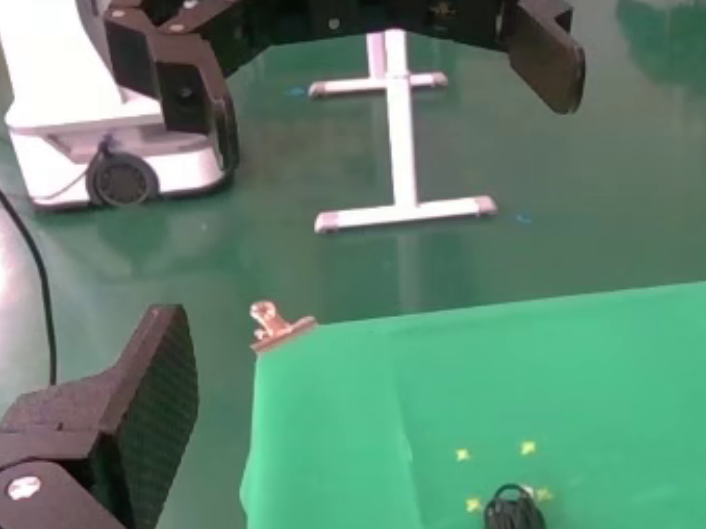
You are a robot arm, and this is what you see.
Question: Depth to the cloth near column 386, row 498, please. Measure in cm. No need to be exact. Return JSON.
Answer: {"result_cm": 75}

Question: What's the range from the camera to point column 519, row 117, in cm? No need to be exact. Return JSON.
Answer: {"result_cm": 176}

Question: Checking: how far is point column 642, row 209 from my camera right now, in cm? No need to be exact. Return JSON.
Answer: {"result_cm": 142}

